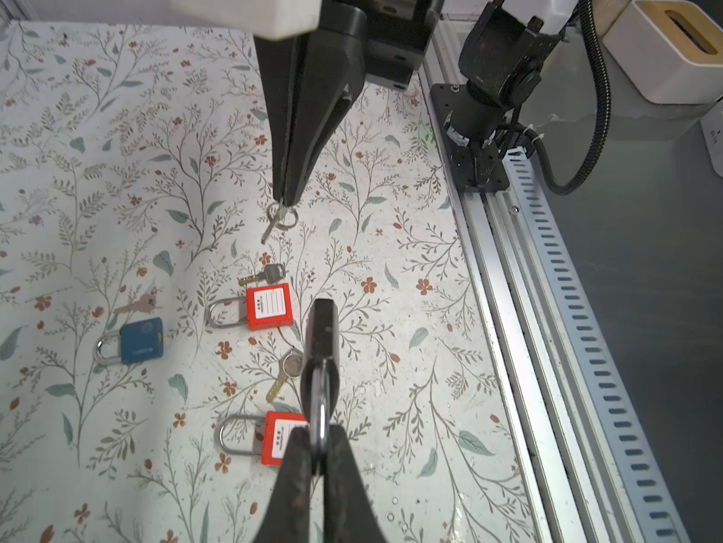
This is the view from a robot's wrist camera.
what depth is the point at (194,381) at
The point at (194,381) appears at a camera distance of 10.8 inches.
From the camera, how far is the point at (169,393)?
The camera depth at the point at (169,393) is 10.5 inches.
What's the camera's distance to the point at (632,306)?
The point at (632,306) is at a depth of 15.6 inches.
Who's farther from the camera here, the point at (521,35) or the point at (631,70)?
Given the point at (521,35) and the point at (631,70), the farther one from the lens is the point at (631,70).
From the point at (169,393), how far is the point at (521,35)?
The distance from the point at (169,393) to the point at (521,35) is 18.8 inches.
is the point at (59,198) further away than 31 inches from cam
nope
